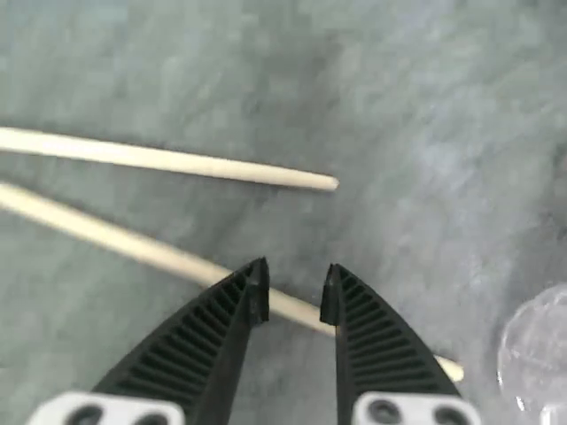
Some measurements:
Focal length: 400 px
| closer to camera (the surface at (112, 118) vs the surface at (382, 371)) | the surface at (382, 371) |
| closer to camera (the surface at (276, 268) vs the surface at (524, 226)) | the surface at (276, 268) |
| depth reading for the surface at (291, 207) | 12 centimeters |
